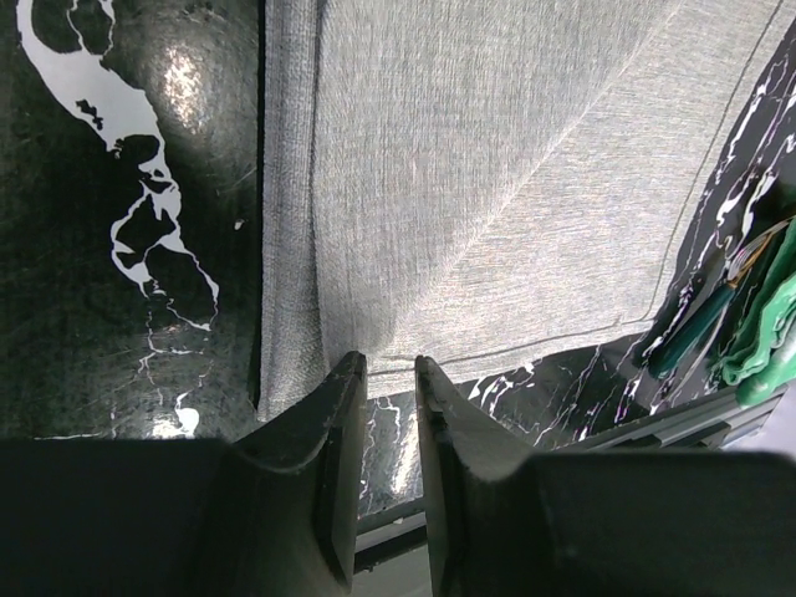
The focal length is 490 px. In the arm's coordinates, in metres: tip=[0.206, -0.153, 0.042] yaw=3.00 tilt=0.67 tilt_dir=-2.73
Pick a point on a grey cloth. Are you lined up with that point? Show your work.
Grey cloth: at (501, 173)
Going straight down, the gripper lands at: (348, 323)
Gap right in the picture ≈ 0.062 m
Gap up in the picture ≈ 0.045 m
Picture right, in the arm's axes = (cos(yaw), sin(yaw)) = (cos(3.00), sin(3.00)) = (-0.990, 0.141)
Picture up, in the arm's axes = (-sin(yaw), cos(yaw)) = (-0.141, -0.990)
Move = gap right × picture right + gap up × picture up = 0.062 × (-0.990, 0.141) + 0.045 × (-0.141, -0.990) = (-0.068, -0.036) m
Goal = tip + move = (0.206, -0.153) + (-0.068, -0.036) = (0.138, -0.189) m
Length of the move = √((-0.068)² + (-0.036)²) = 0.077 m
Lined up (within 0.02 m)? 0.077 ≥ 0.02, so no
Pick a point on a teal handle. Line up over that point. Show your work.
Teal handle: at (667, 357)
Going straight down, the gripper lands at: (348, 323)
Gap right in the picture ≈ 0.253 m
Gap up in the picture ≈ -0.115 m
Picture right, in the arm's axes = (cos(yaw), sin(yaw)) = (cos(3.00), sin(3.00)) = (-0.990, 0.141)
Picture up, in the arm's axes = (-sin(yaw), cos(yaw)) = (-0.141, -0.990)
Move = gap right × picture right + gap up × picture up = 0.253 × (-0.990, 0.141) + (-0.115) × (-0.141, -0.990) = (-0.234, 0.150) m
Goal = tip + move = (0.206, -0.153) + (-0.234, 0.150) = (-0.028, -0.003) m
Length of the move = √((-0.234)² + 0.150²) = 0.278 m
Lined up before the move (within 0.02 m)? 0.278 ≥ 0.02, so no
